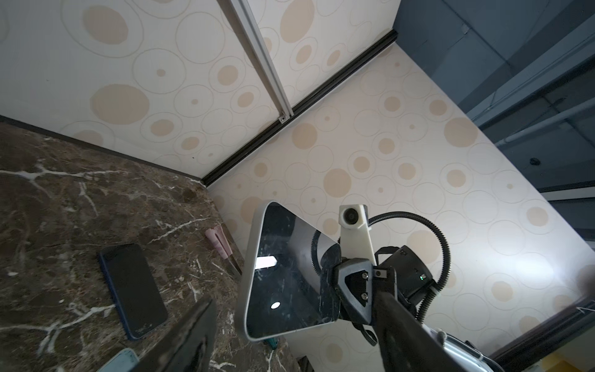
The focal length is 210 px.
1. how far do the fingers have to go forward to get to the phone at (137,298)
0.170 meters
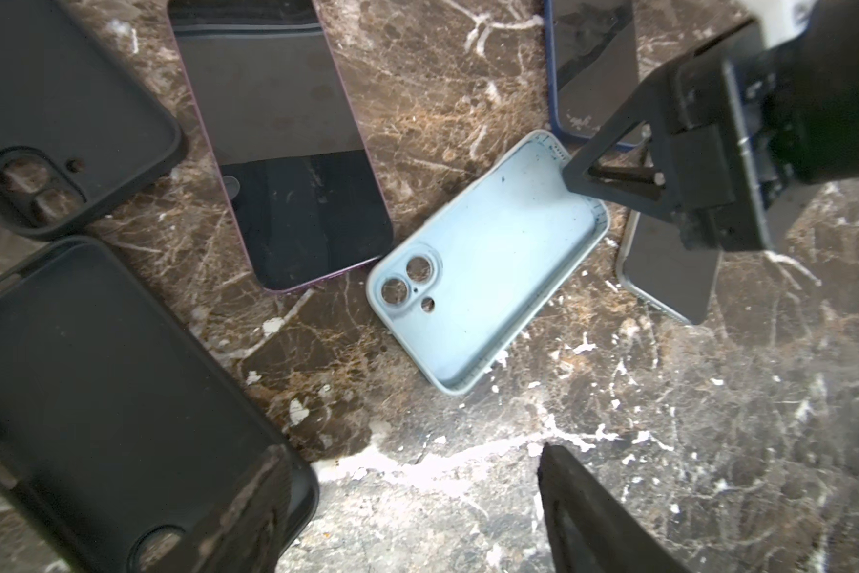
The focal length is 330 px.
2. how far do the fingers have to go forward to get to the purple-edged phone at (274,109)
0.120 meters
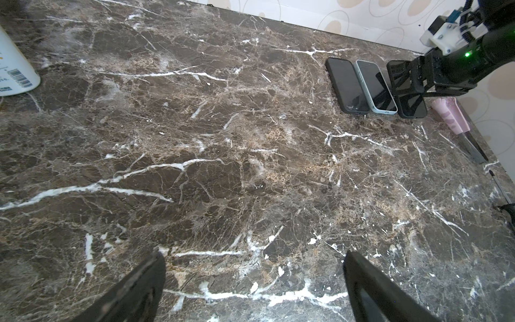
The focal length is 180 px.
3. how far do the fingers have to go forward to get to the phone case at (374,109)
0.352 meters
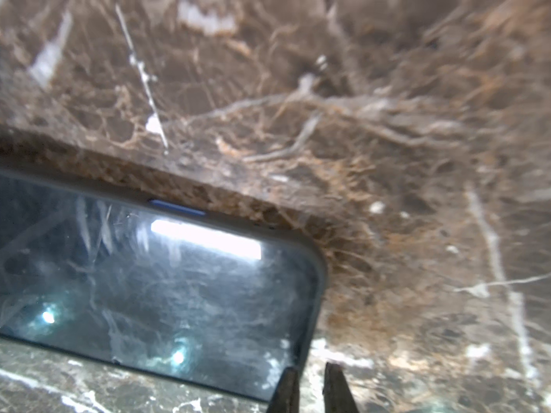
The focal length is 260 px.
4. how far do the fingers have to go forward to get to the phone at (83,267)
0.016 meters
